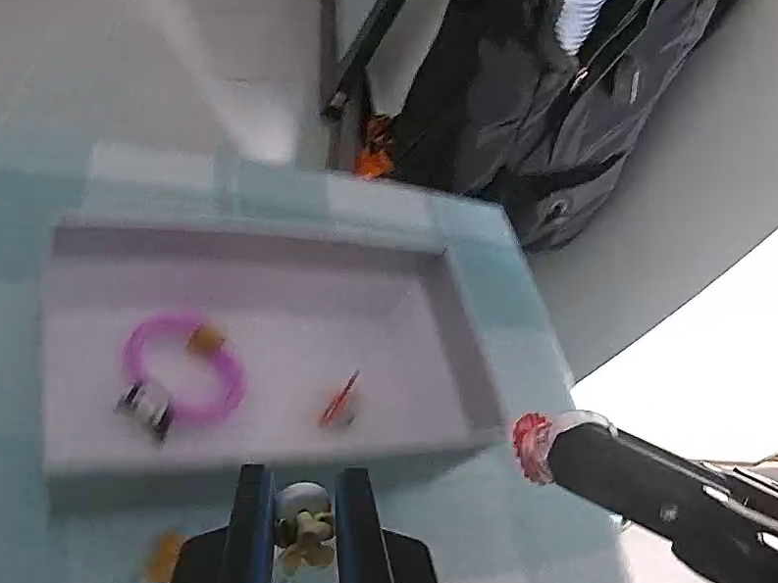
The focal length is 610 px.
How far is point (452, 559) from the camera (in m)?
0.271
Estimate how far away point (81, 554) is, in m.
0.211
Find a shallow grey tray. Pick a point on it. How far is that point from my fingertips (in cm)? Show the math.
Where the fingertips would meet: pixel (299, 499), depth ≈ 13.1 cm
Shallow grey tray: pixel (309, 307), depth ≈ 29.9 cm
Forward = object depth − fingertip depth = 29.9 − 13.1 = 16.8 cm
Right of the fingertips ≈ 0.4 cm
Down from the fingertips ≈ -5.2 cm
Total distance = √(forward² + right² + down²) = √(16.8² + 0.4² + (-5.2)²) = 17.6 cm
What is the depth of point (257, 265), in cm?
26.4
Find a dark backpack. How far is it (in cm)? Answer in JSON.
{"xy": [516, 121], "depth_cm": 49.1}
